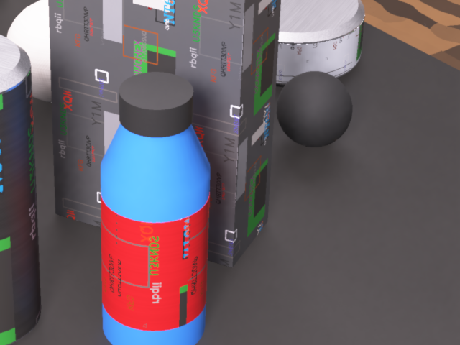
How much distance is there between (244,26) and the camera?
64.6cm

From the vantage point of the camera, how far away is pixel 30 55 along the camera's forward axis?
0.80m

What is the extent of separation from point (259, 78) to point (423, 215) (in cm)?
12.9

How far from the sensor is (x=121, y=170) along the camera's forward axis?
2.025 ft

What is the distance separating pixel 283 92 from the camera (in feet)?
2.60

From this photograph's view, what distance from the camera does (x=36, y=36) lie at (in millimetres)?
800

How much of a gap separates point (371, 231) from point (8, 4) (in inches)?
12.00

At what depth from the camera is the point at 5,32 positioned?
900 millimetres

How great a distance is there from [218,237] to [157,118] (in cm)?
12.1

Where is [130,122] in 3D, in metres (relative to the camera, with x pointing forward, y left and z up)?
(0.608, 0.040, 0.020)

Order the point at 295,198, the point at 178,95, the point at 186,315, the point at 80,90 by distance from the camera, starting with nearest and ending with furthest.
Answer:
the point at 178,95 < the point at 186,315 < the point at 80,90 < the point at 295,198

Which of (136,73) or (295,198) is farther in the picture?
(295,198)

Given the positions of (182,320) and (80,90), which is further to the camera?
(80,90)

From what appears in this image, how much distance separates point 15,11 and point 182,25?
289 mm

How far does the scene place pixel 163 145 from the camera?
61.1 centimetres

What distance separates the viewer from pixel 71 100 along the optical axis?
2.316 ft

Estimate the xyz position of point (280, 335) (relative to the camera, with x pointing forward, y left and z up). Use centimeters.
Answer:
(67.7, -2.3, -7.2)
